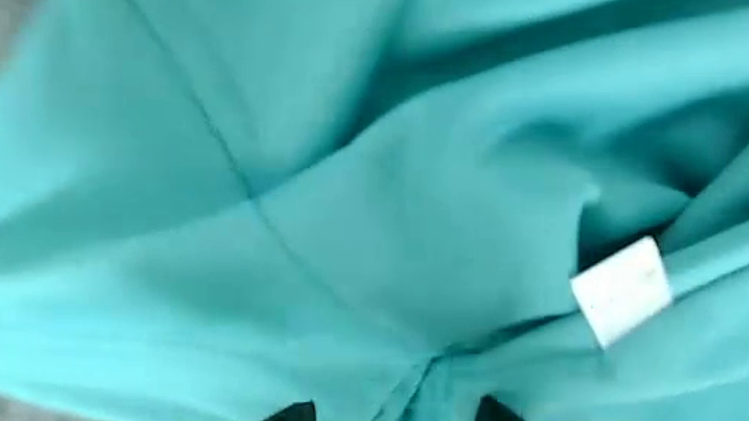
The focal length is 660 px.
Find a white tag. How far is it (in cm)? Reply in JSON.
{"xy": [620, 288], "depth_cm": 13.5}
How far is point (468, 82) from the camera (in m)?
0.126
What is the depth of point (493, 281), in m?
0.140
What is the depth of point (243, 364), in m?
0.154
